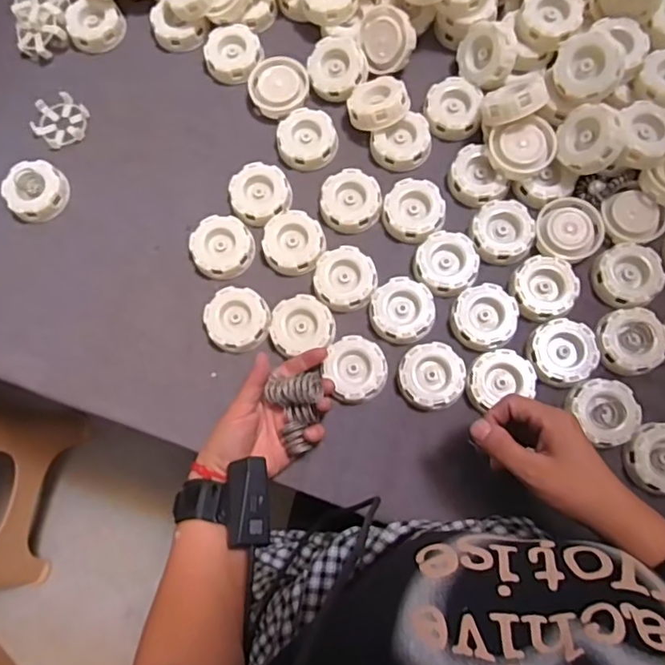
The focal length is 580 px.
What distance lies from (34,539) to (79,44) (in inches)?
38.28

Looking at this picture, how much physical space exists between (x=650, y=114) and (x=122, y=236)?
53.5 centimetres

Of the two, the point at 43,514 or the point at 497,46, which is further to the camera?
the point at 43,514

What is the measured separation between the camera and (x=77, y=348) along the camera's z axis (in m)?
0.60

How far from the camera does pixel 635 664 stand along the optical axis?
25.9 cm

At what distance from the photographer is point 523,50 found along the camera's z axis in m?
0.60

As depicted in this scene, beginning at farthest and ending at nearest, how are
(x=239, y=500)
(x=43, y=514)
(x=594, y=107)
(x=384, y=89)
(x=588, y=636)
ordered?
(x=43, y=514) → (x=384, y=89) → (x=594, y=107) → (x=239, y=500) → (x=588, y=636)

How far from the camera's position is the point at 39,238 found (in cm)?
62.2

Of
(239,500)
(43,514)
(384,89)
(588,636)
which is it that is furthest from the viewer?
(43,514)

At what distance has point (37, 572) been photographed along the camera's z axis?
1.15 meters

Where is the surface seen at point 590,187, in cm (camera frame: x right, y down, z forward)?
(25.8, -14.4, 58.1)

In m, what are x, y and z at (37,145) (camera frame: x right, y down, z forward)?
(-0.322, -0.204, 0.648)

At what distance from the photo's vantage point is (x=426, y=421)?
0.55m

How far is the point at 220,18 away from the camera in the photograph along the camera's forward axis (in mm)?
642

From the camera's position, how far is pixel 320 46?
0.62 m

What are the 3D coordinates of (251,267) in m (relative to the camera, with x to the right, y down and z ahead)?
(-0.082, -0.066, 0.598)

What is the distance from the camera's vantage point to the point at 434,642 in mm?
273

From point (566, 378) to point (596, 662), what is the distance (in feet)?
1.05

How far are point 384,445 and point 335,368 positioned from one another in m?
0.09

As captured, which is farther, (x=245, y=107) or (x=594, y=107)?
(x=245, y=107)

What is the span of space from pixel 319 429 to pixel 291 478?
0.06 metres

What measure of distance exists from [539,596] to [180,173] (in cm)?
52.4

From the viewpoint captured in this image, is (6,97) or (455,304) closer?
(455,304)
